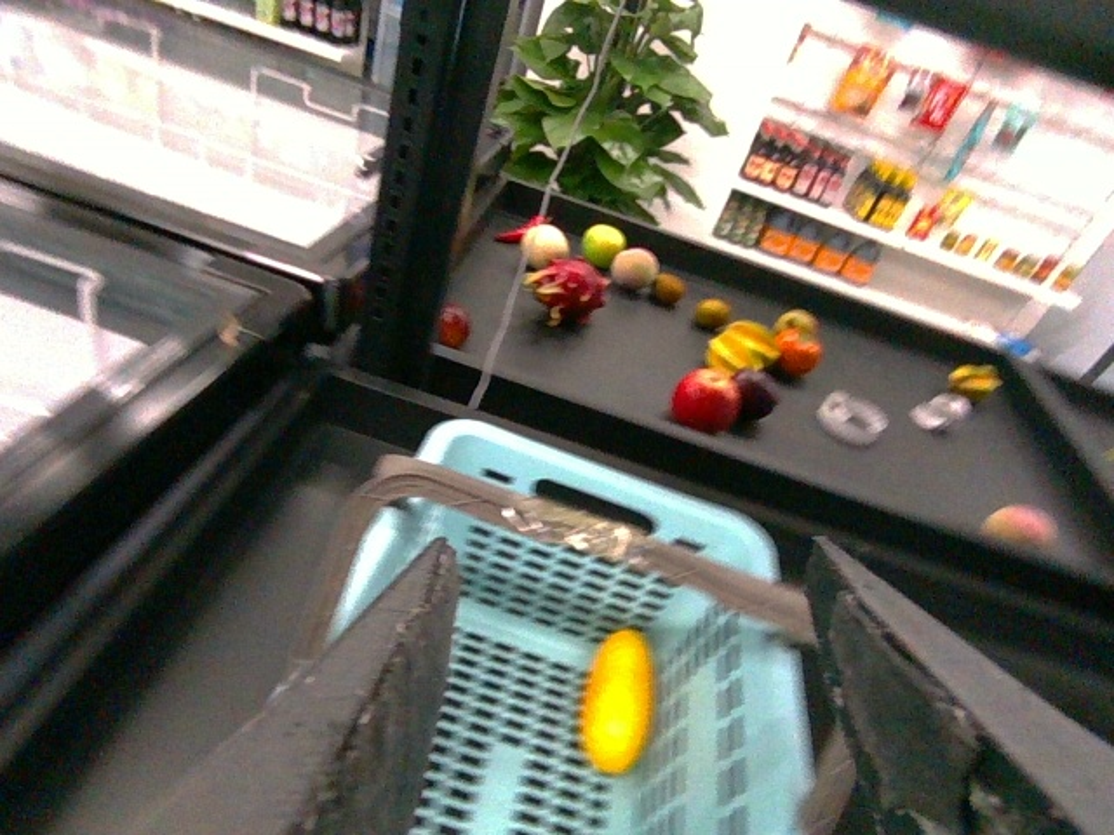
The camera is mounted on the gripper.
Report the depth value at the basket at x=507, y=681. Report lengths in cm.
Roughly 61.5 centimeters.
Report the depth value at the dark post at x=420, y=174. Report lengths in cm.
Roughly 67.3 centimeters.
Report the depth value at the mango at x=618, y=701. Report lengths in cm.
Roughly 57.1 centimeters.
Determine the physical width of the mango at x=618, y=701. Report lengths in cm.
About 6.3 centimeters, judging by the image.
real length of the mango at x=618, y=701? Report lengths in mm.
Somewhere around 119 millimeters.
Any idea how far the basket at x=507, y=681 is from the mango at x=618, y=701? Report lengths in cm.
approx 10.5 centimeters
